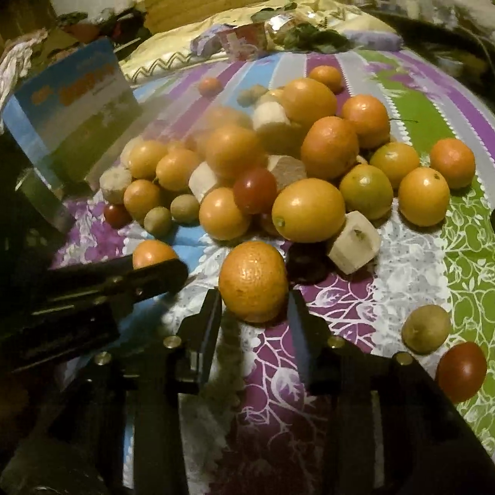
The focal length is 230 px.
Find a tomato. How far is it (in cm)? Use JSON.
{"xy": [255, 188], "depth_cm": 12.9}
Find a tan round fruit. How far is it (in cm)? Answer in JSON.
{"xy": [253, 282], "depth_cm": 11.1}
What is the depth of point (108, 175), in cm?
18.9
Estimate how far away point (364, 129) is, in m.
0.133
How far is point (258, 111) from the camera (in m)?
0.153
